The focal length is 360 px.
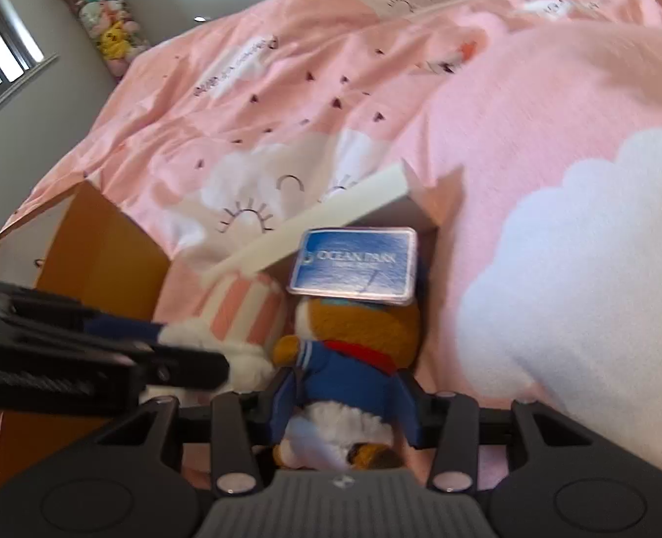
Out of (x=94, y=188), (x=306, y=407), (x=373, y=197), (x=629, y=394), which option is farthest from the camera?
(x=94, y=188)

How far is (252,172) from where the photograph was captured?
319mm

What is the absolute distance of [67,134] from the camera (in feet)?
4.45

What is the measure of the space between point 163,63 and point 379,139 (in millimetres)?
848

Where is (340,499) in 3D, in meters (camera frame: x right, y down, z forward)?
(0.001, 0.036, 0.050)

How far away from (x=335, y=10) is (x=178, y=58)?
0.52 meters

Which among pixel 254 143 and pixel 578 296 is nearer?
pixel 578 296

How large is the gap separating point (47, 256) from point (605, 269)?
0.915 ft

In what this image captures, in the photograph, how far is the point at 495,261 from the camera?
0.447ft

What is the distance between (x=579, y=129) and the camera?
11.8 cm

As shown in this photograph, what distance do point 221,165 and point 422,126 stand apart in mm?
195

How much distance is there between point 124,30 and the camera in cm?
140.2

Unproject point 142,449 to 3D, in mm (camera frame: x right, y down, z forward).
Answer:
(-38, 35, 60)

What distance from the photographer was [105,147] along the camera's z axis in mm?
552

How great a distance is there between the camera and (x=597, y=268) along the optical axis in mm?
91

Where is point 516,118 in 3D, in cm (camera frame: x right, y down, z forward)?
(8.9, -7.5, 15.2)

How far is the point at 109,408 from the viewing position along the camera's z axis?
89mm

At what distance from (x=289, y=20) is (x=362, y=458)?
60.6 centimetres

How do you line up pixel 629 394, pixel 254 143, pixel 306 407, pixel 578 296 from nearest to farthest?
pixel 629 394
pixel 578 296
pixel 306 407
pixel 254 143

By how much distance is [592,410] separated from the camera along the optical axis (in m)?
0.08

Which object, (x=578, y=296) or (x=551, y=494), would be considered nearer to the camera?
(x=551, y=494)

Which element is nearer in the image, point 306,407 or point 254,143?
point 306,407

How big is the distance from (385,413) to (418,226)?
0.356 feet
